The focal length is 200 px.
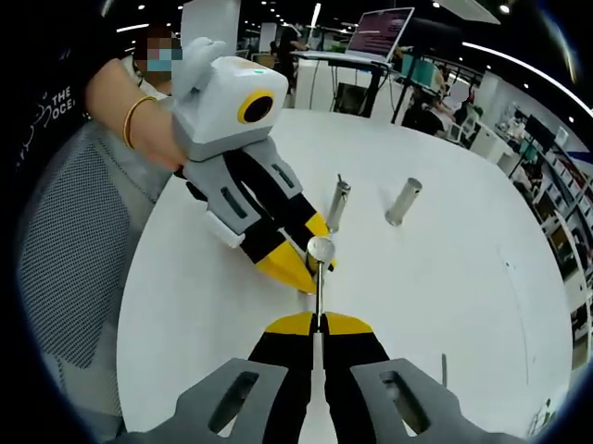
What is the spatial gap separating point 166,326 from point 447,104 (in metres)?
2.812

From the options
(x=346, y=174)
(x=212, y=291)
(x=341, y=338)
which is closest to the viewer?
(x=341, y=338)

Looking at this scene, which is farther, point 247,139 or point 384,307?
point 384,307

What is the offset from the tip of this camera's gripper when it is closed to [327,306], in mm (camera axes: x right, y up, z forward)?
(13, -11, 41)

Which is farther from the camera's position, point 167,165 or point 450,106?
point 450,106

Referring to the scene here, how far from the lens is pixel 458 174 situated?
0.379 meters

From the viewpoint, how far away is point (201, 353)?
0.122m

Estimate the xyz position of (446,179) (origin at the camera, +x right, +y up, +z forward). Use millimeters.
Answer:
(300, 101, 345)

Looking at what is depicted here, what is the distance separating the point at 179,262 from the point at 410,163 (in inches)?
16.69

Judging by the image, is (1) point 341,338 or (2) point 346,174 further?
(2) point 346,174

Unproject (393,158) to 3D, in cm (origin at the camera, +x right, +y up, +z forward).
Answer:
(16.9, 13.5, 35.0)

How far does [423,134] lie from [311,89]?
1.701 metres

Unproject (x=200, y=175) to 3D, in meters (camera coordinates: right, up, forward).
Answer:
(-0.071, 0.034, 0.112)

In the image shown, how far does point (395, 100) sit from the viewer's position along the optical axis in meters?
1.522

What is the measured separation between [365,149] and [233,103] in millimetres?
319

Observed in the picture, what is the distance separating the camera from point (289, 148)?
1.047ft

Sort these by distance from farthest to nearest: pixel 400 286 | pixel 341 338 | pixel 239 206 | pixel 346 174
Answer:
1. pixel 346 174
2. pixel 400 286
3. pixel 239 206
4. pixel 341 338

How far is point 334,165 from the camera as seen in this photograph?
0.304 m

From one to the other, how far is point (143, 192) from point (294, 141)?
0.900ft

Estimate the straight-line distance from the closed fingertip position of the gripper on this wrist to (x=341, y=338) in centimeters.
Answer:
5.0

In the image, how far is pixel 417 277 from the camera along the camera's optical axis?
0.635 feet

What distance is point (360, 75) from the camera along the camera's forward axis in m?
1.477

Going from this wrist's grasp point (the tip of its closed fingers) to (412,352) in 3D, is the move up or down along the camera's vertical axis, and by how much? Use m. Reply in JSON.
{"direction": "down", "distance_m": 0.061}

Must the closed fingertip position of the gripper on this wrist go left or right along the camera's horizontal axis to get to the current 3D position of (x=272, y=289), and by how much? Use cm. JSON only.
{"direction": "left", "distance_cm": 3.7}

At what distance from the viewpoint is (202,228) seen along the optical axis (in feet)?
0.659

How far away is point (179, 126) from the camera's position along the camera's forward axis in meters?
0.096

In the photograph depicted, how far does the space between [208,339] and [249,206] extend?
0.120 meters
